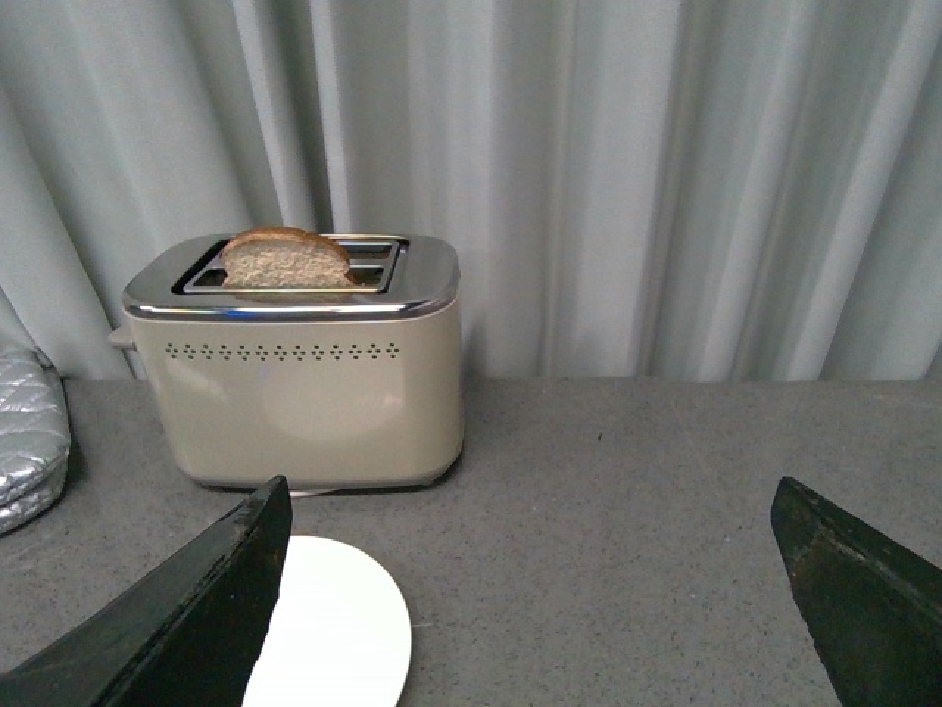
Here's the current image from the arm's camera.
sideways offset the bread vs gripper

0.143 m to the left

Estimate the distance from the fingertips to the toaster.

0.367 m

